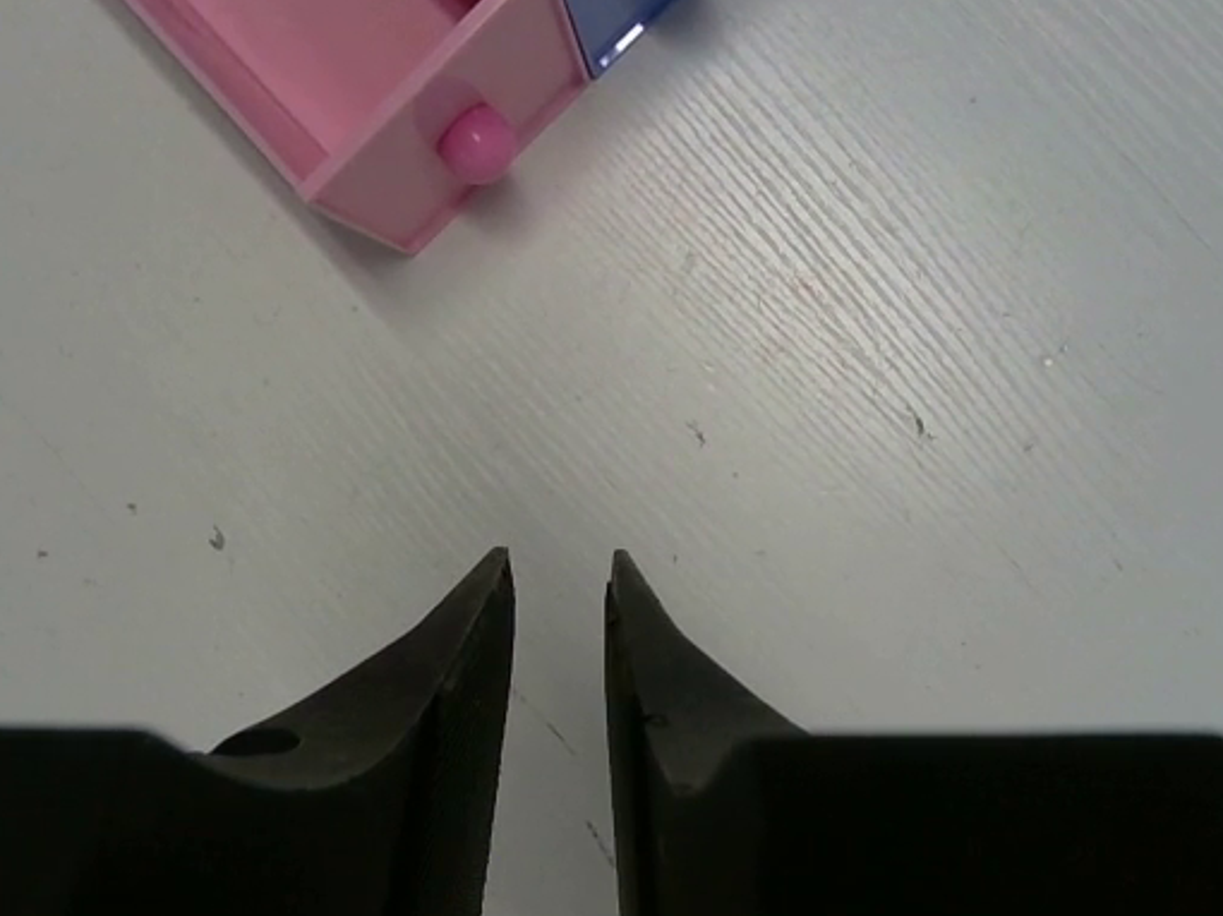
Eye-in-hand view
Input: Quick one: depth of the round knob seen at <478, 147>? A rough figure will do. Don't use digits.
Output: nine inches
Input: I'd like the distance from the camera to the pink tray. A rough figure will do. Don't use digits.
Output: eleven inches
